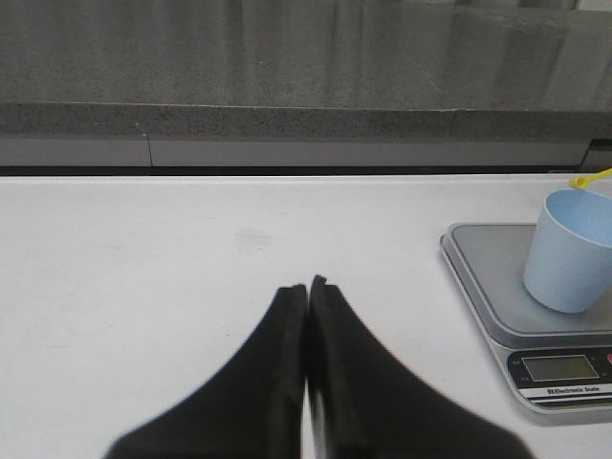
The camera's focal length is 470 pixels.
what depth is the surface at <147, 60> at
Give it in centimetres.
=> About 61.0 cm
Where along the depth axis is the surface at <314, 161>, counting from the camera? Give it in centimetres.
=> About 58.7 cm
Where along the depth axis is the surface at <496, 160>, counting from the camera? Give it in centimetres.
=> About 61.9 cm
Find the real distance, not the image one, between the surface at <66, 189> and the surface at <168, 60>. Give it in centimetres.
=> About 21.2 cm
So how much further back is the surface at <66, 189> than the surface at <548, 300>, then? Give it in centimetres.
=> About 13.5 cm
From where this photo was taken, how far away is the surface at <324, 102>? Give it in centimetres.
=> About 55.0 cm
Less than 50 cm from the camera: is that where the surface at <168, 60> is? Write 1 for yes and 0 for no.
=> 0
